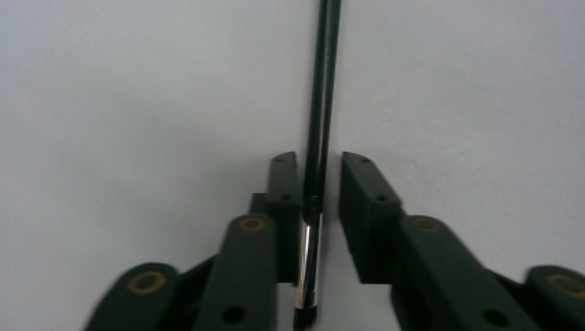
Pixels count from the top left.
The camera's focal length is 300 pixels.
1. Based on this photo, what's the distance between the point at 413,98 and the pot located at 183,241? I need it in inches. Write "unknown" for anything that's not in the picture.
unknown
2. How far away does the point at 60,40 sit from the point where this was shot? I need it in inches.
About 4.5 in.
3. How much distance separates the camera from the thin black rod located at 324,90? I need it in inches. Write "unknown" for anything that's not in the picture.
Somewhere near 4.3 in.
